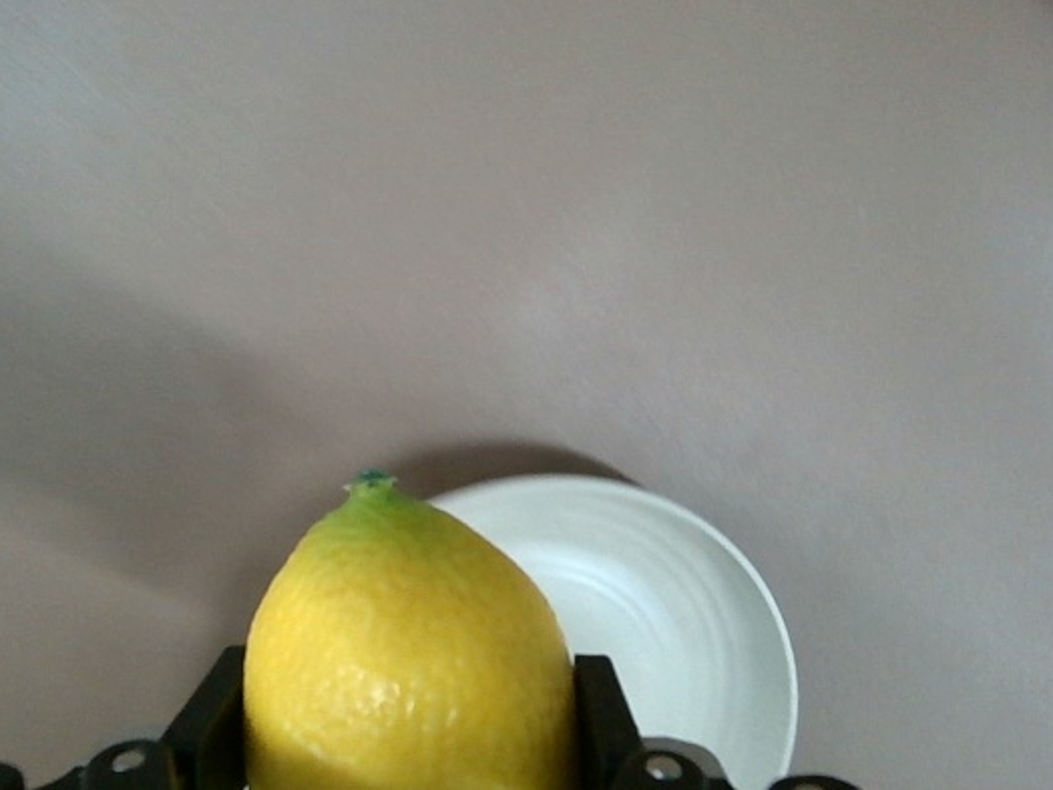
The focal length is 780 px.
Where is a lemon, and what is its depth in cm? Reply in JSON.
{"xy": [412, 722], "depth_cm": 11.6}
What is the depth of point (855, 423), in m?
0.292
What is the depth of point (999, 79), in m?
0.276
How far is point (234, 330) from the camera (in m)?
0.238
